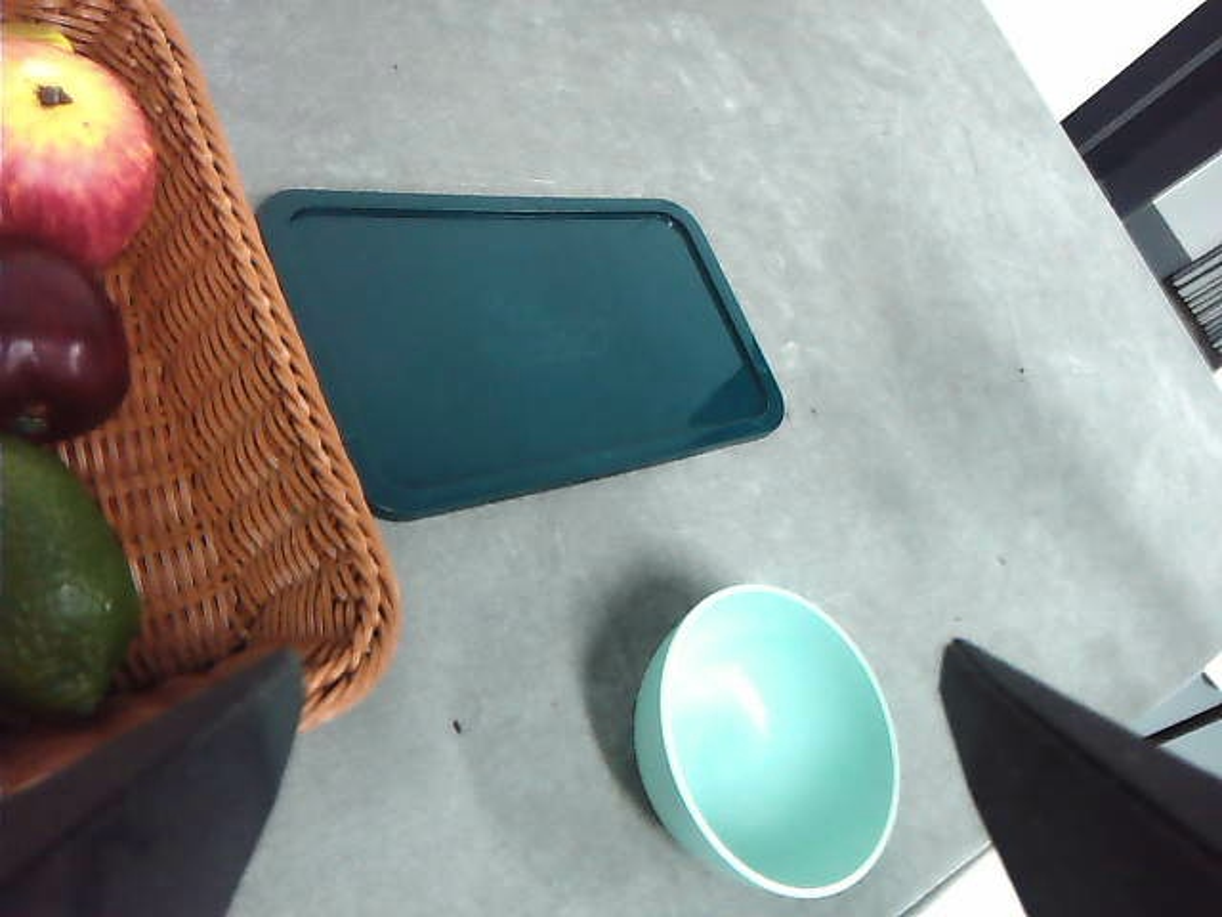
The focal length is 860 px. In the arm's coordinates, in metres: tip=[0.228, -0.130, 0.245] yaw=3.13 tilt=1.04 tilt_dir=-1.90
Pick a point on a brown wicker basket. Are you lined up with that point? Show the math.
Brown wicker basket: at (222, 478)
Going straight down, the gripper lands at: (308, 890)
Offset right in the image ≈ -0.061 m
Offset up in the image ≈ 0.123 m
Image right, in the arm's axes = (cos(yaw), sin(yaw)) = (cos(3.13), sin(3.13)) = (-1.000, 0.012)
Image up, in the arm's axes = (-sin(yaw), cos(yaw)) = (-0.012, -1.000)
Move = offset right × image right + offset up × image up = -0.061 × (-1.000, 0.012) + 0.123 × (-0.012, -1.000) = (0.060, -0.124) m
Target = tip + move = (0.228, -0.130) + (0.060, -0.124) = (0.288, -0.254) m
Distance to move = √(0.060² + (-0.124)²) = 0.138 m
Lined up (within 0.02 m)? 0.138 ≥ 0.02, so no
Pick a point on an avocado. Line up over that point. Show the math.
Avocado: at (69, 602)
Going straight down, the gripper lands at: (308, 890)
Offset right in the image ≈ -0.089 m
Offset up in the image ≈ 0.060 m
Image right, in the arm's axes = (cos(yaw), sin(yaw)) = (cos(3.13), sin(3.13)) = (-1.000, 0.012)
Image up, in the arm's axes = (-sin(yaw), cos(yaw)) = (-0.012, -1.000)
Move = offset right × image right + offset up × image up = -0.089 × (-1.000, 0.012) + 0.060 × (-0.012, -1.000) = (0.088, -0.061) m
Target = tip + move = (0.228, -0.130) + (0.088, -0.061) = (0.316, -0.191) m
Distance to move = √(0.088² + (-0.061)²) = 0.107 m
Already lined up (within 0.02 m)? 0.107 ≥ 0.02, so no
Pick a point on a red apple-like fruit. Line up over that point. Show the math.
Red apple-like fruit: at (79, 161)
Going straight down, the gripper lands at: (308, 890)
Offset right in the image ≈ -0.127 m
Offset up in the image ≈ 0.190 m
Image right, in the arm's axes = (cos(yaw), sin(yaw)) = (cos(3.13), sin(3.13)) = (-1.000, 0.012)
Image up, in the arm's axes = (-sin(yaw), cos(yaw)) = (-0.012, -1.000)
Move = offset right × image right + offset up × image up = -0.127 × (-1.000, 0.012) + 0.190 × (-0.012, -1.000) = (0.125, -0.192) m
Target = tip + move = (0.228, -0.130) + (0.125, -0.192) = (0.353, -0.322) m
Distance to move = √(0.125² + (-0.192)²) = 0.229 m
Already lined up (within 0.02 m)? 0.229 ≥ 0.02, so no
